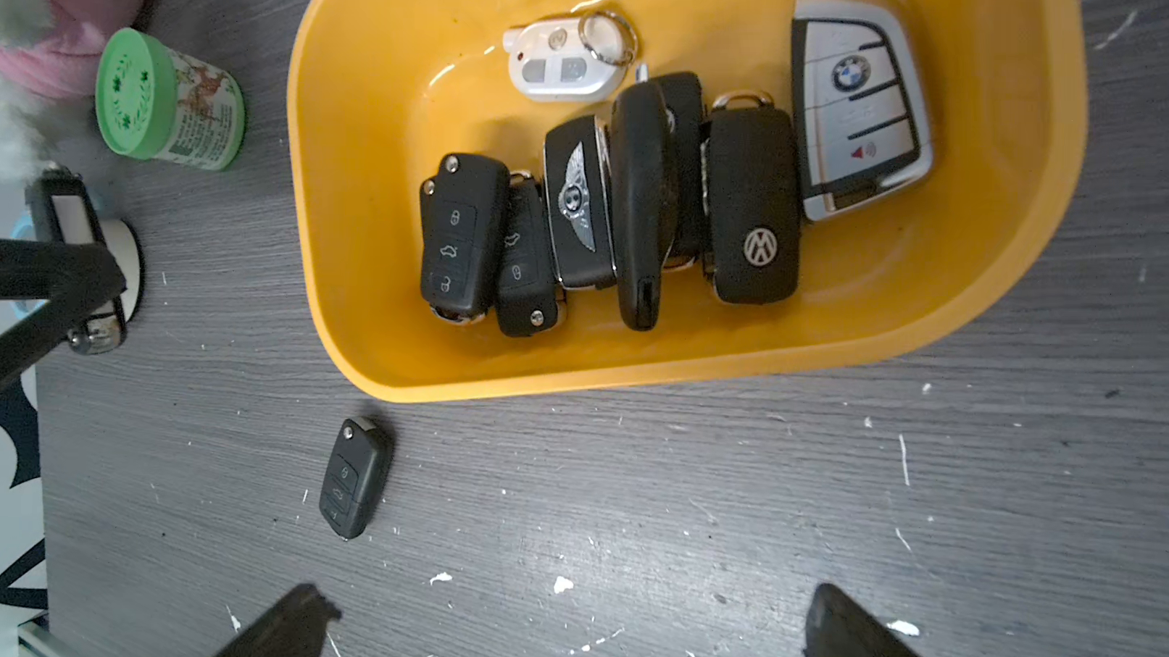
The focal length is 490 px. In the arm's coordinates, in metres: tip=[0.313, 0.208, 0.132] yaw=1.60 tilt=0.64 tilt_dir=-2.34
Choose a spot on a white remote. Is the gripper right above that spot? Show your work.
White remote: at (858, 94)
Where the gripper would land: (718, 454)
Error right in the picture ≈ 0.049 m
Error up in the picture ≈ 0.120 m
Picture right, in the arm's axes = (cos(yaw), sin(yaw)) = (cos(1.60), sin(1.60)) = (-0.029, 1.000)
Picture up, in the arm's axes = (-sin(yaw), cos(yaw)) = (-1.000, -0.029)
Move = error right · picture right + error up · picture up = 0.049 · (-0.029, 1.000) + 0.120 · (-1.000, -0.029) = (-0.121, 0.046) m
Goal = tip + move = (0.313, 0.208) + (-0.121, 0.046) = (0.192, 0.254) m
Distance to move = √((-0.121)² + 0.046²) = 0.129 m
Lined up (within 0.02 m)? 0.129 ≥ 0.02, so no
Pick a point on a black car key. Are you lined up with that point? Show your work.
Black car key: at (356, 474)
Where the gripper would land: (718, 454)
Error right in the picture ≈ -0.196 m
Error up in the picture ≈ -0.031 m
Picture right, in the arm's axes = (cos(yaw), sin(yaw)) = (cos(1.60), sin(1.60)) = (-0.029, 1.000)
Picture up, in the arm's axes = (-sin(yaw), cos(yaw)) = (-1.000, -0.029)
Move = error right · picture right + error up · picture up = -0.196 · (-0.029, 1.000) + (-0.031) · (-1.000, -0.029) = (0.037, -0.195) m
Goal = tip + move = (0.313, 0.208) + (0.037, -0.195) = (0.350, 0.013) m
Distance to move = √(0.037² + (-0.195)²) = 0.198 m
Lined up (within 0.02 m)? 0.198 ≥ 0.02, so no
